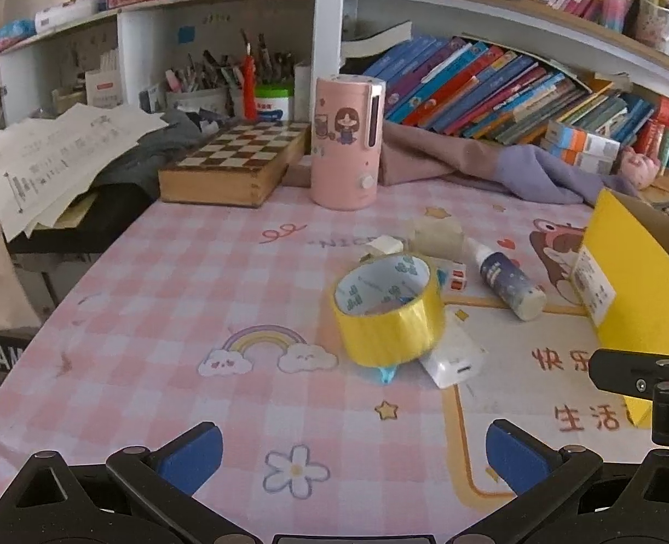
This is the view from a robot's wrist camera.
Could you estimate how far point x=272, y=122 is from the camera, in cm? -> 71.5 cm
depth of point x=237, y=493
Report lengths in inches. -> 8.4 in
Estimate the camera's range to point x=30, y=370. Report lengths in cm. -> 27.8 cm
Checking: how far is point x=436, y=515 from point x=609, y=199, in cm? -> 34.6 cm
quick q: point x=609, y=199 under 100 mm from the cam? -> nope
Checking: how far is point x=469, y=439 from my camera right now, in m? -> 0.251 m
